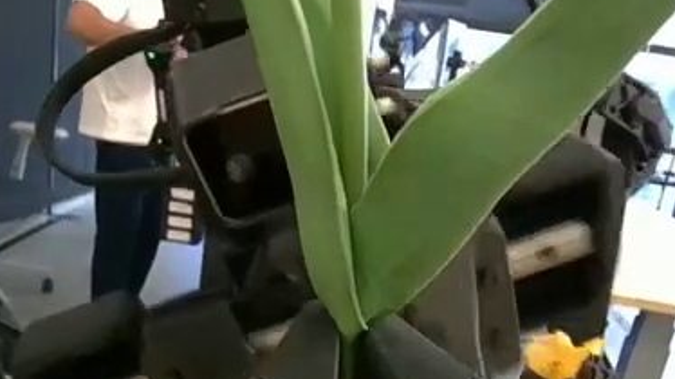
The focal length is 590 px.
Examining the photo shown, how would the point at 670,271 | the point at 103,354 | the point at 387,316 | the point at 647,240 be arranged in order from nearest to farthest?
1. the point at 387,316
2. the point at 103,354
3. the point at 670,271
4. the point at 647,240

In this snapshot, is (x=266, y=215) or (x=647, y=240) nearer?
(x=266, y=215)

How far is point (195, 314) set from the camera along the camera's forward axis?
15.3 cm

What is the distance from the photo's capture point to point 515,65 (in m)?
0.101

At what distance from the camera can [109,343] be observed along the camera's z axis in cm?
16.5

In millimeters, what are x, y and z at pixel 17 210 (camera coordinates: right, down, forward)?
(-1537, 99, 2694)

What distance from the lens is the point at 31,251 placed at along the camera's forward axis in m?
2.994

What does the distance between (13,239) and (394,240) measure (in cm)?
352.0

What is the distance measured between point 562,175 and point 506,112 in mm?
89

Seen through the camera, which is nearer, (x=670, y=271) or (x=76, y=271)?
(x=670, y=271)

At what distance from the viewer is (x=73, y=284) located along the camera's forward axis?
2.697m

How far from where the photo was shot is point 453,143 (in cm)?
10.0

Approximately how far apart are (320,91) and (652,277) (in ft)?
5.407

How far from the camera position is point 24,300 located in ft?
8.075

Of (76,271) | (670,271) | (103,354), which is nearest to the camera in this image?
(103,354)

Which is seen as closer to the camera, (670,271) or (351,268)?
(351,268)

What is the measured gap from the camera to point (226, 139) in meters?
0.158

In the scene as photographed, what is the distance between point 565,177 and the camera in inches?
7.06

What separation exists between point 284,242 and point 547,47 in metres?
0.096

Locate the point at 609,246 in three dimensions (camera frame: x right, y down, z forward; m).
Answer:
(0.083, 0.018, 0.184)

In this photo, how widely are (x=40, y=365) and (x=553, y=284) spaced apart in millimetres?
159

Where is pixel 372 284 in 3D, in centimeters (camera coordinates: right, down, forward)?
(0.6, 1.7, 10.1)
